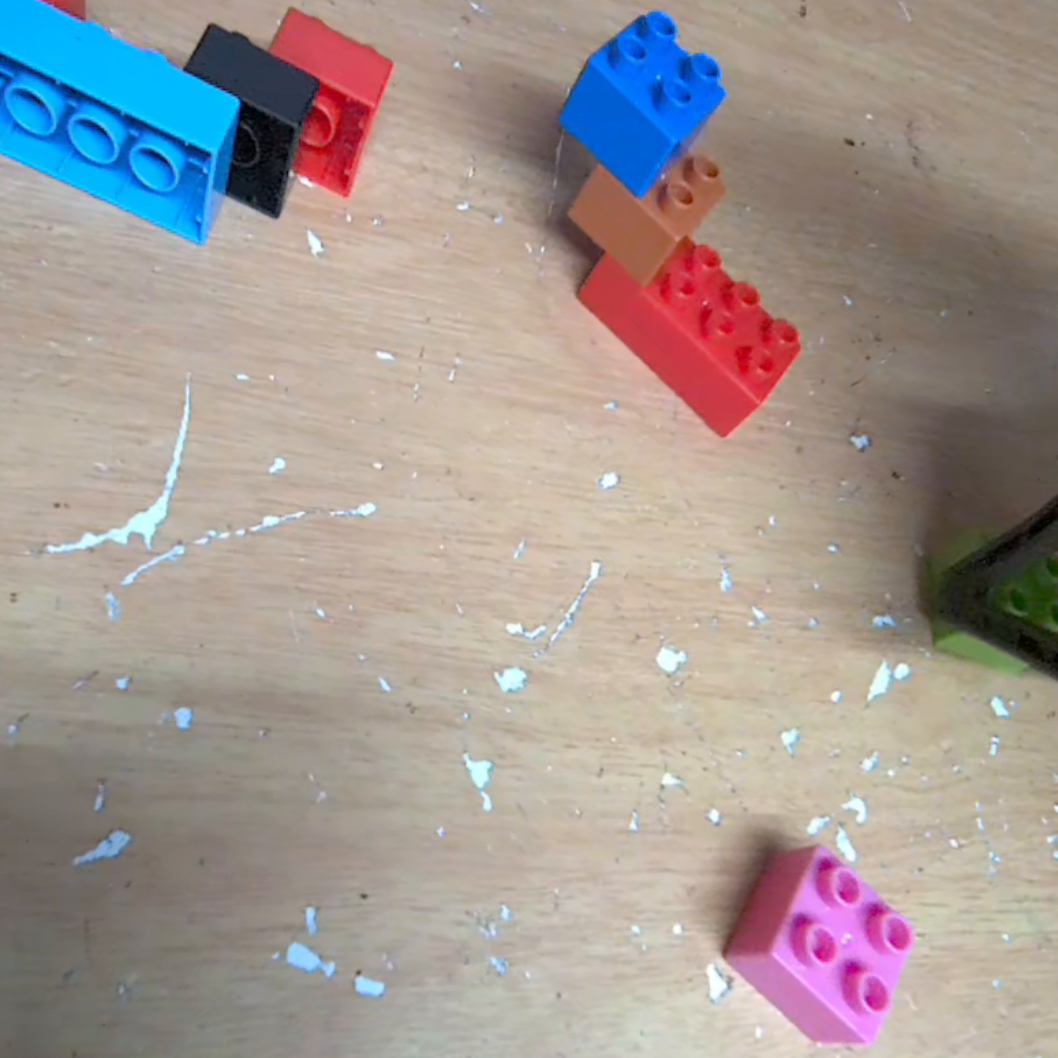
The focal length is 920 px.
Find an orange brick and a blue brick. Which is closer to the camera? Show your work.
Orange brick: pixel (631, 223), depth ≈ 26.3 cm
Blue brick: pixel (77, 104), depth ≈ 23.3 cm
Comparison: 23.3 < 26.3
Closer to the camera: blue brick
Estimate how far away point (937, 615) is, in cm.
29.4
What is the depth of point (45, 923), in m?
0.188
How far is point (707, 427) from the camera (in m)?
0.291
